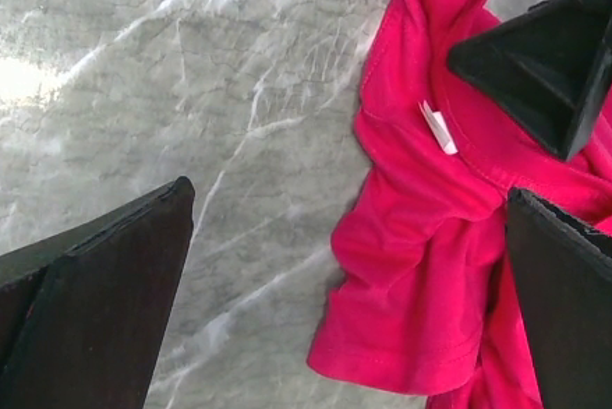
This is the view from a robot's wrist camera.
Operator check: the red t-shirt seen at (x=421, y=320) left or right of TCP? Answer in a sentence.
With respect to the fingers, the red t-shirt seen at (x=421, y=320) is located on the right.
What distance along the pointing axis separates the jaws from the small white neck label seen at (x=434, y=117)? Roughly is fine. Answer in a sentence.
The small white neck label seen at (x=434, y=117) lies ahead of the gripper tips, along the gripper axis, by 4 inches.
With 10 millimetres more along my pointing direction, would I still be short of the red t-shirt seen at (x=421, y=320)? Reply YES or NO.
YES
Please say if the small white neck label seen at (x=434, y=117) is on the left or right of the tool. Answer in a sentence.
From the hand's current position, the small white neck label seen at (x=434, y=117) is to the right.
